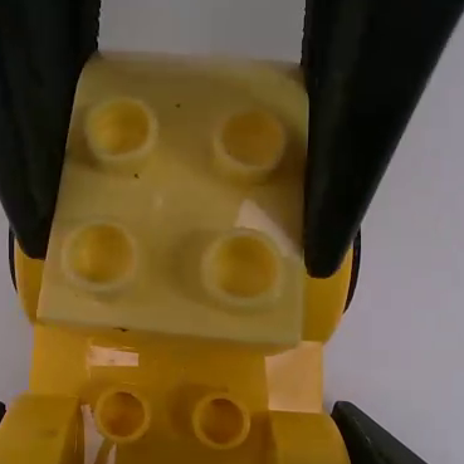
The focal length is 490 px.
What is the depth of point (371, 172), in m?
0.053
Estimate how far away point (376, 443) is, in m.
0.073
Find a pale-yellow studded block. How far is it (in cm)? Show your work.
Location: (176, 237)
Edge pixels: (167, 333), (203, 59)
Apparent size = √((203 − 167)² + (333 − 59)²) = 276 px
Actual size ≈ 3.8 cm
Depth = focal length × actual size / apparent size = 490 × 3.8 / 276 = 6.7 cm
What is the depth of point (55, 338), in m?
0.083
